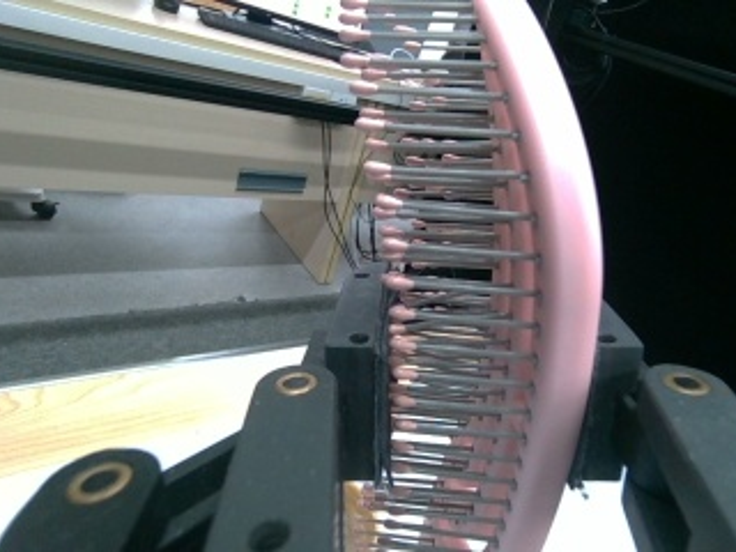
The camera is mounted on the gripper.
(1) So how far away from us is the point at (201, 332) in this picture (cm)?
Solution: 147.1 centimeters
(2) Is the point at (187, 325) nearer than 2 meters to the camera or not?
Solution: yes
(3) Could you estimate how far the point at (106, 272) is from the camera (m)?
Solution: 1.582 meters
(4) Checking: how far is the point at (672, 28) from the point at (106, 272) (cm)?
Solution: 164.8 centimeters
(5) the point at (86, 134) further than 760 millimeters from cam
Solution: yes
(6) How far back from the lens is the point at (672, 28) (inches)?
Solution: 41.1 inches
